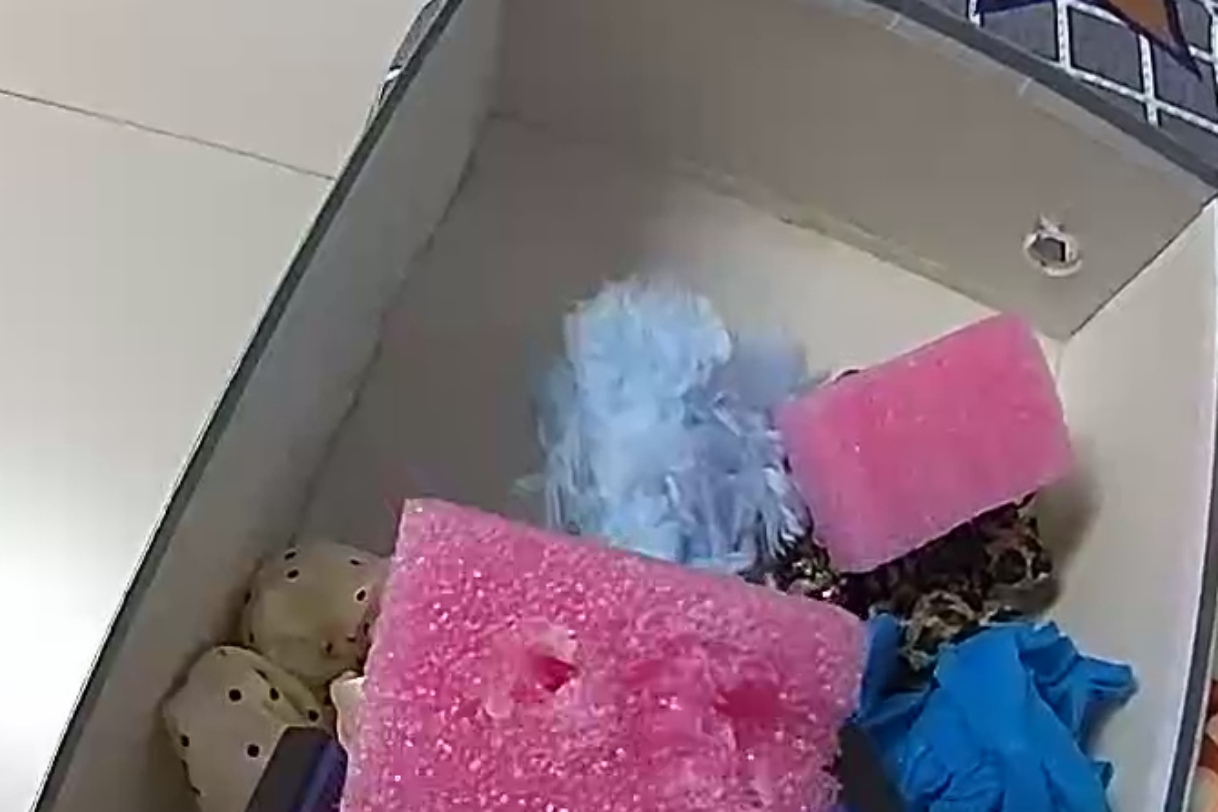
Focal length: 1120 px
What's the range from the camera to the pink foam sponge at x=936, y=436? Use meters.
0.252 m.
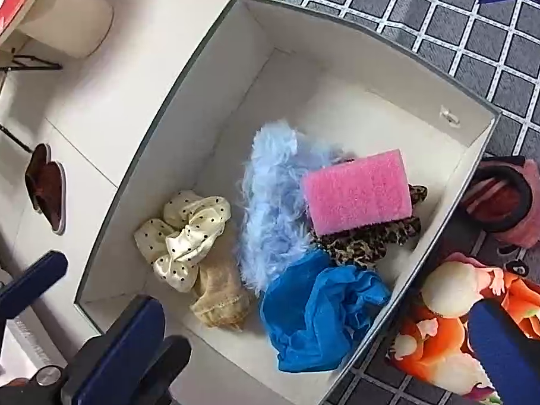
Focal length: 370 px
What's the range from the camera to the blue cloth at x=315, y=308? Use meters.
0.209 m.
